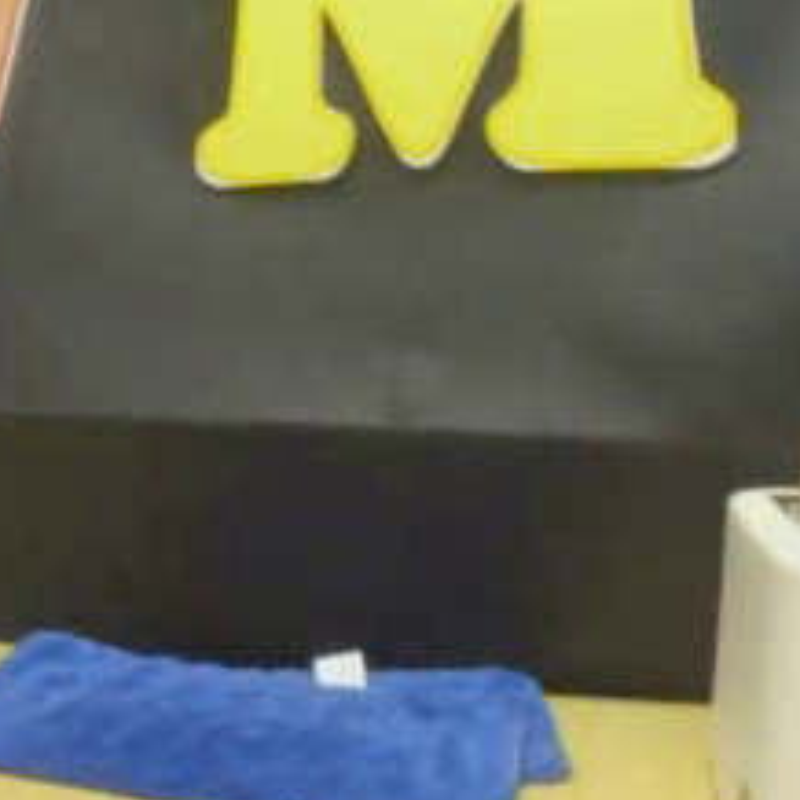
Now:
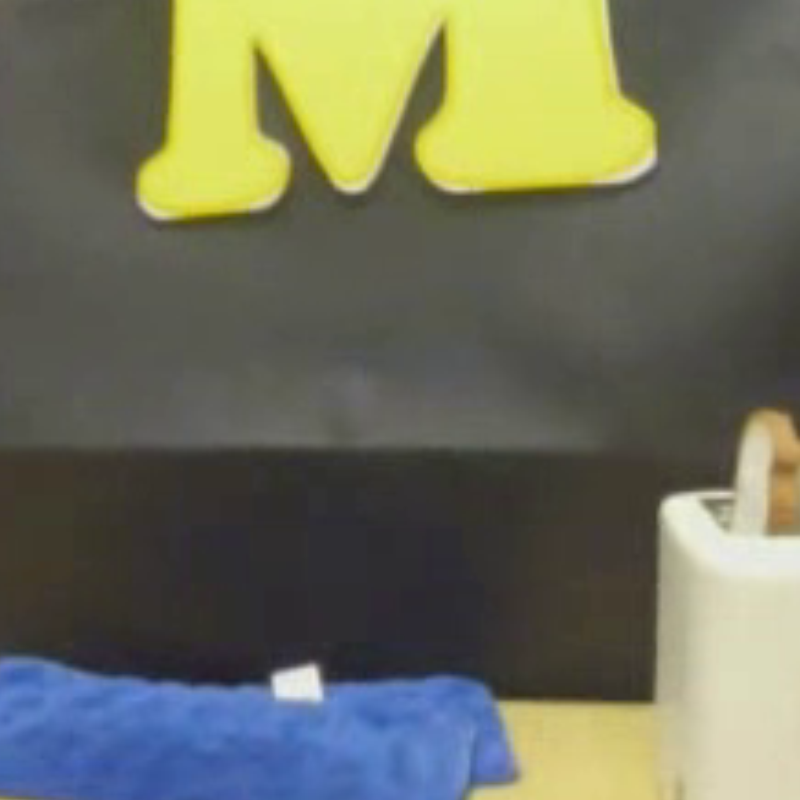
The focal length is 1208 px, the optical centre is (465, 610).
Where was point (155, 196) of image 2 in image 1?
[214, 164]
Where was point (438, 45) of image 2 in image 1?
[513, 21]
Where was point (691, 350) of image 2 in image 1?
[764, 342]
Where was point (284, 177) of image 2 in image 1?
[348, 150]
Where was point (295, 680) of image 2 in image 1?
[338, 667]
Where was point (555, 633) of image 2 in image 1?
[608, 627]
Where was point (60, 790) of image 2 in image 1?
[93, 773]
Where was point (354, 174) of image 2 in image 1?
[421, 149]
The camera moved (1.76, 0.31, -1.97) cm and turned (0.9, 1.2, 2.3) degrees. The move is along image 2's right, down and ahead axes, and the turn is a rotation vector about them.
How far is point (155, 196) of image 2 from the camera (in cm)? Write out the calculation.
Same point in image 1: (214, 164)
Lens distortion: too large to triangulate
Depth ≈ 79.7 cm
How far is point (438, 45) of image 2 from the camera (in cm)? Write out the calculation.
Same point in image 1: (513, 21)
Lens distortion: too large to triangulate
Depth ≈ 70.3 cm
